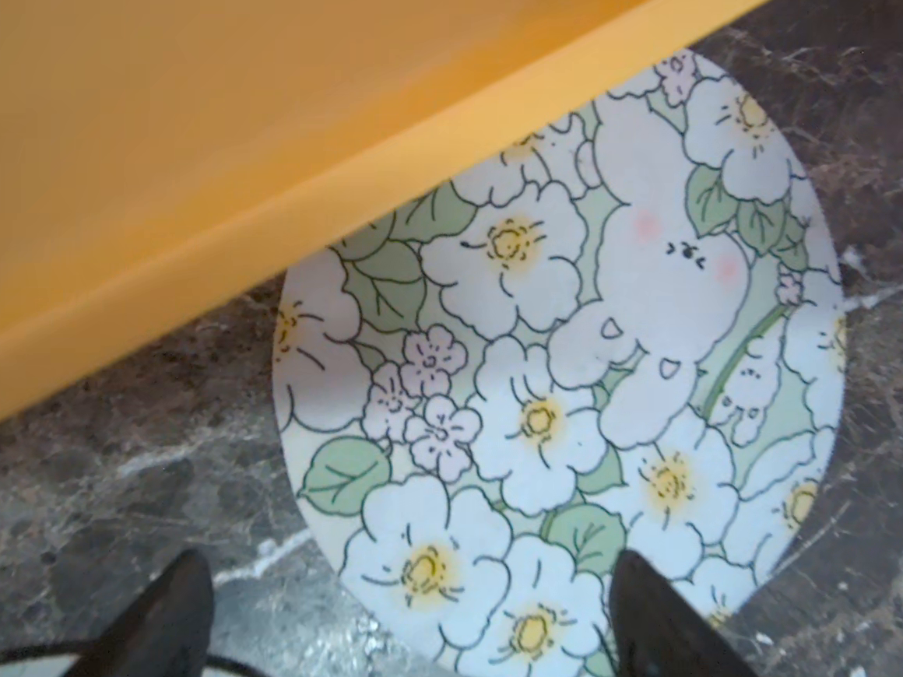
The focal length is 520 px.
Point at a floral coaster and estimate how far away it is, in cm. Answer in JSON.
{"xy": [561, 351], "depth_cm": 15.1}
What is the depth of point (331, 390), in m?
0.137
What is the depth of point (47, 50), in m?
0.115
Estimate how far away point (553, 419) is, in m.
0.152
